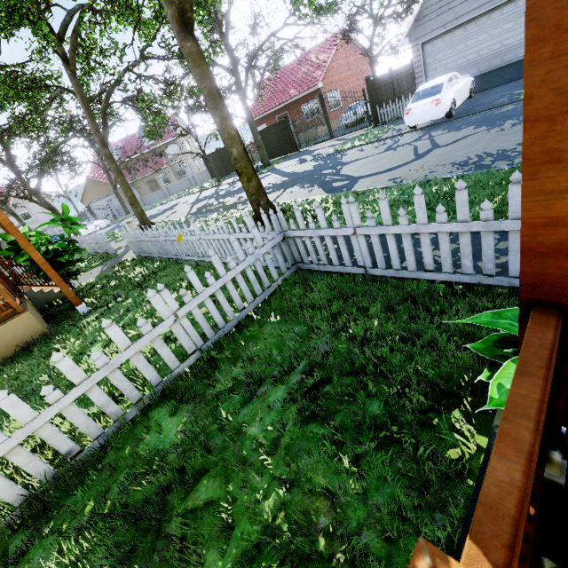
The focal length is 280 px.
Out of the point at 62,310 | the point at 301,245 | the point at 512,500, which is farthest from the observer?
the point at 62,310

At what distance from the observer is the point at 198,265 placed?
660 cm

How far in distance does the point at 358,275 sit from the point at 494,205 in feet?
8.25

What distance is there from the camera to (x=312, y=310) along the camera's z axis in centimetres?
369

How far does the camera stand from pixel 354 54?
2648 cm

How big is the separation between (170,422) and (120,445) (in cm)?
54

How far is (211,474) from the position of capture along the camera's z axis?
2264mm

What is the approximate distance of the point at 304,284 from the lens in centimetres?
423

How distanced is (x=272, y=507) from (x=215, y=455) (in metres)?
0.70

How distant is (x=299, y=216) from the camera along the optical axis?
12.9ft

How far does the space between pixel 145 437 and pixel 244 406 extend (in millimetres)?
1056

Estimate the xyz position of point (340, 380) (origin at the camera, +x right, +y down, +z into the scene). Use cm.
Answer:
(52, 88, 260)

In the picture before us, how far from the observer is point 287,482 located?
1973mm

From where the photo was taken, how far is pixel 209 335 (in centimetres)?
366

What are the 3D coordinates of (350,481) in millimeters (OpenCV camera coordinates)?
(436, 1301, 1871)

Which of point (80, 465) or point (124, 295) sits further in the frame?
point (124, 295)

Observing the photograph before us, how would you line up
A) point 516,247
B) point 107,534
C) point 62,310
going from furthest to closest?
point 62,310, point 516,247, point 107,534

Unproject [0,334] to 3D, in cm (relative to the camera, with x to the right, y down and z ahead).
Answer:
(-599, 106, 600)

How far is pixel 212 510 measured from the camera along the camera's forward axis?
203cm

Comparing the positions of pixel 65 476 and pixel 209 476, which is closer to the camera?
pixel 209 476

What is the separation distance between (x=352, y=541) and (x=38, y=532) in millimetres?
2667

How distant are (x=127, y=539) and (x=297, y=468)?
51.5 inches

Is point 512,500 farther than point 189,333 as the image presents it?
No
